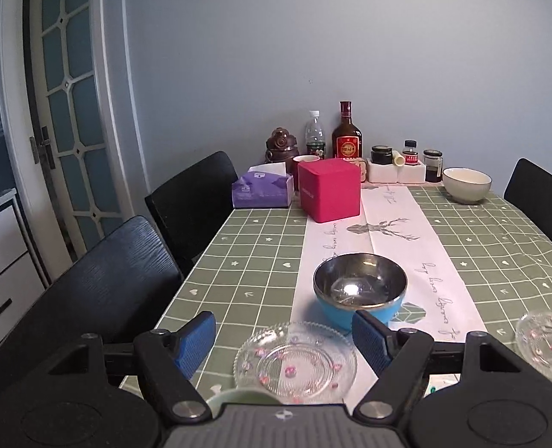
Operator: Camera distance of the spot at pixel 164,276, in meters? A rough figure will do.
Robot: approximately 0.55 metres
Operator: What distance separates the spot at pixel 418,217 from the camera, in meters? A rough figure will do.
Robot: approximately 0.72 metres
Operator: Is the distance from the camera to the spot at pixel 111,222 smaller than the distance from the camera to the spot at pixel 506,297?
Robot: no
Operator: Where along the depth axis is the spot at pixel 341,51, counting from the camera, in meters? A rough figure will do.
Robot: approximately 0.89 metres
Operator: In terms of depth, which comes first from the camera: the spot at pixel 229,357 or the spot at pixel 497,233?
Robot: the spot at pixel 229,357
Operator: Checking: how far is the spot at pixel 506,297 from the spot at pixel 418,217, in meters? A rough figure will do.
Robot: approximately 0.33 metres
